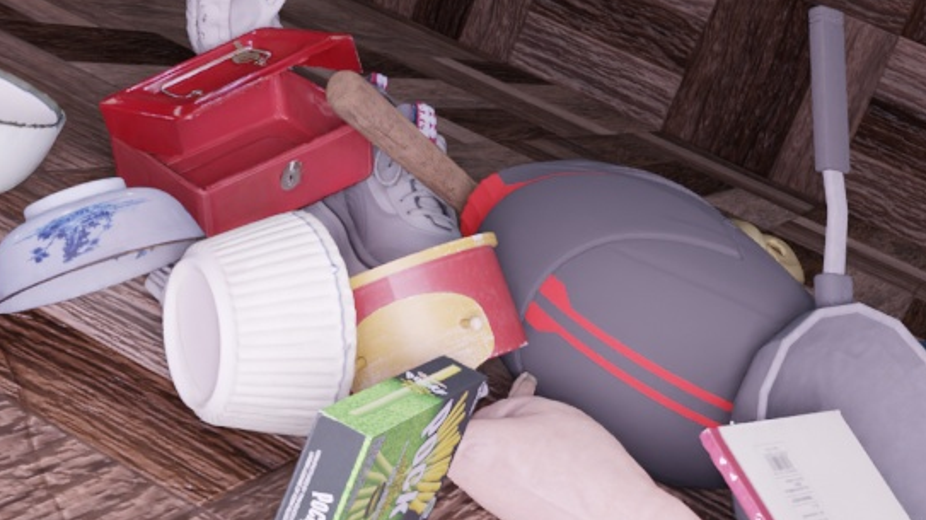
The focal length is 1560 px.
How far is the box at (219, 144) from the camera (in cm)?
111.5
